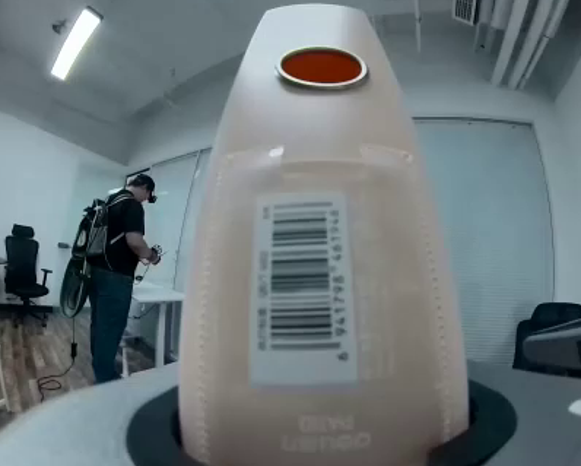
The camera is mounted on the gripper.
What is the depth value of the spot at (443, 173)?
1.30 m
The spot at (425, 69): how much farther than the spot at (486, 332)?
0.52 m
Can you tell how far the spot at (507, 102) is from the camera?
1.12 m
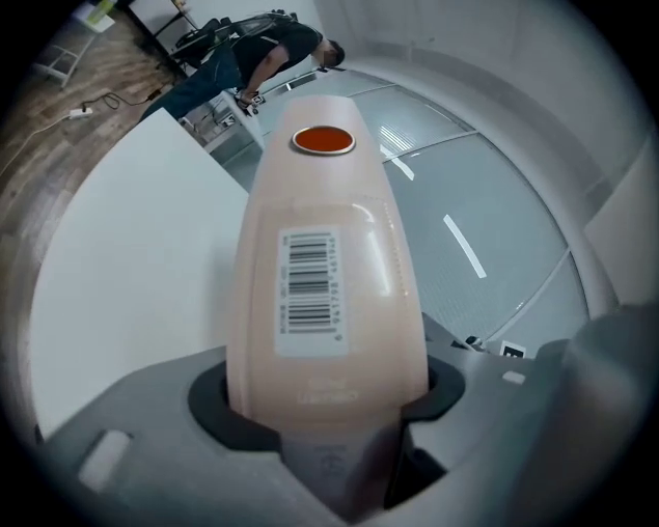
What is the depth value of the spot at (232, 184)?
0.37 m
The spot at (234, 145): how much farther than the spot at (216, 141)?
0.47 m
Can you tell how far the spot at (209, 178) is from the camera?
0.27 m
